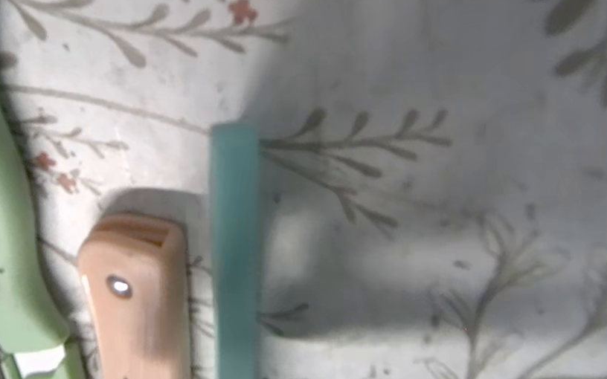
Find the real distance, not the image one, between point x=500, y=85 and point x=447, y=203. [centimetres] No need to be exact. 2 centimetres
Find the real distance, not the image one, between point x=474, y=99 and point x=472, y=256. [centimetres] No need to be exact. 3 centimetres
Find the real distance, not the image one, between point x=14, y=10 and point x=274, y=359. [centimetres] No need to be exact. 8 centimetres
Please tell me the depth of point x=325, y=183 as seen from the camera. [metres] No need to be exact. 0.09 metres
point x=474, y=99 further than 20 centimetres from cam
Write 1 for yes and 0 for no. 0
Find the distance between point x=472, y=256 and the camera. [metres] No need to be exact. 0.09 metres
